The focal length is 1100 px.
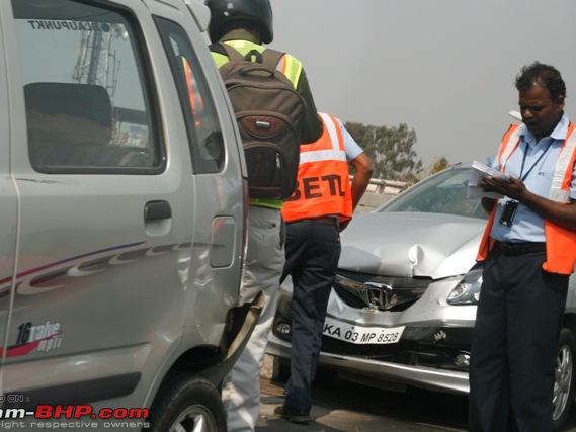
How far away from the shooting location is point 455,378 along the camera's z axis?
6.37 metres

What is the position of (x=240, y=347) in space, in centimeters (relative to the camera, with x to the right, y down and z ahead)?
(-18, 50, 421)

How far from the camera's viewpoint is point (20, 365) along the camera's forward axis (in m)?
2.99

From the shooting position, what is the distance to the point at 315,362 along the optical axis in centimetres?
652

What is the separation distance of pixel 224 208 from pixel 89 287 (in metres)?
0.91

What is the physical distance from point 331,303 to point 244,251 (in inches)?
110

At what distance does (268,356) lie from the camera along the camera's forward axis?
794 cm

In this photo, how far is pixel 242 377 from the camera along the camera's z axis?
4933 millimetres

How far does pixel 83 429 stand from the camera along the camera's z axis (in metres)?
3.26

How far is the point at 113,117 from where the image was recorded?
11.4 ft

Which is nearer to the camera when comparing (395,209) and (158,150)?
(158,150)

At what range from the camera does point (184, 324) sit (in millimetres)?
3751

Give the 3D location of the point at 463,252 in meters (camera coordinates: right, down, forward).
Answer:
(1.07, 0.22, 6.77)

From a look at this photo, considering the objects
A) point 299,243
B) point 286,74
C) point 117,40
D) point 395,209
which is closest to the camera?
point 117,40

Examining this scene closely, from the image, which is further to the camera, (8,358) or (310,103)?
(310,103)

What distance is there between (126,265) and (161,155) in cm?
51

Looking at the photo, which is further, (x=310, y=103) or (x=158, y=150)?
(x=310, y=103)

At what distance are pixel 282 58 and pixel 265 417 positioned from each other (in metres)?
2.37

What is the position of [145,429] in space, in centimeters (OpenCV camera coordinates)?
(-47, 71, 364)

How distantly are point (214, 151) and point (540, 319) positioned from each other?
1.99 metres

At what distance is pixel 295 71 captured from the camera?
5.11m

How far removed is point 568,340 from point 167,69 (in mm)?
3789

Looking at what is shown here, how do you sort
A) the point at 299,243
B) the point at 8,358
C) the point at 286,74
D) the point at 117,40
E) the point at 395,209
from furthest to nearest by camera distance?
the point at 395,209 → the point at 299,243 → the point at 286,74 → the point at 117,40 → the point at 8,358
